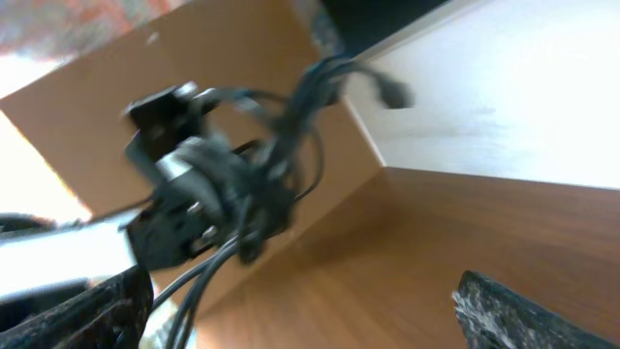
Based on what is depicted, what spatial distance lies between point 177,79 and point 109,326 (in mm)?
911

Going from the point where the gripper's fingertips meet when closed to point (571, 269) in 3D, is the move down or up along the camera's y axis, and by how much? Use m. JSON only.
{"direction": "down", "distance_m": 0.103}

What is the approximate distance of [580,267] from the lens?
0.439 metres

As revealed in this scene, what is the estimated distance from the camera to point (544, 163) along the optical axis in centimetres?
59.3

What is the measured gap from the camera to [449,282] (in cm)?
54.4

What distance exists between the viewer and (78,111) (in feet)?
2.656

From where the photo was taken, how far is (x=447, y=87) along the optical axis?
0.685 meters

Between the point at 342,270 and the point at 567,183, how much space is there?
483 mm

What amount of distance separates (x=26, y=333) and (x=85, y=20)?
108.0 cm

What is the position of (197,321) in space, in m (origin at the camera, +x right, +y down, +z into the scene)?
(-0.328, 0.441, 0.930)

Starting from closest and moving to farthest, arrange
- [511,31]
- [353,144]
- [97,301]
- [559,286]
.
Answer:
[97,301] → [559,286] → [511,31] → [353,144]

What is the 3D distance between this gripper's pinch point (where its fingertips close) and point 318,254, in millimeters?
804

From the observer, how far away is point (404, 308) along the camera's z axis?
1.795ft

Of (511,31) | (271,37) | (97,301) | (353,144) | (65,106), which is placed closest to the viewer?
(97,301)

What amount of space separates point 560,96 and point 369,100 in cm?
53.6

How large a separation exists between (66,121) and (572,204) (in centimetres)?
112.6

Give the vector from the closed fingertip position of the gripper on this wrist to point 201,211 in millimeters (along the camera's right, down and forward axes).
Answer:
(-84, -4, 156)

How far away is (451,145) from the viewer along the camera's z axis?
78.7cm

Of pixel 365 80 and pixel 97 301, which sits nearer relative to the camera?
pixel 97 301

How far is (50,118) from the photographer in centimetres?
79.0

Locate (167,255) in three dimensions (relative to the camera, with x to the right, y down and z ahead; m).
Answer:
(-0.140, 0.082, 0.312)

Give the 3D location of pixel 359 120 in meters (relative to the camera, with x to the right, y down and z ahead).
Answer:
(0.183, -0.183, 1.103)

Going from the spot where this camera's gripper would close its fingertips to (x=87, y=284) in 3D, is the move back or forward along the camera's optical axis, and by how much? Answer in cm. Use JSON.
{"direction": "forward", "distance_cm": 23.9}

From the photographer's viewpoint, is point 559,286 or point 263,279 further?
point 263,279

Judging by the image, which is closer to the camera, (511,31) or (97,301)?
(97,301)

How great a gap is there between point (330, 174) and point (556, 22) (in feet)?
2.418

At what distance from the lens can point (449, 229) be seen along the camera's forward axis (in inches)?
25.97
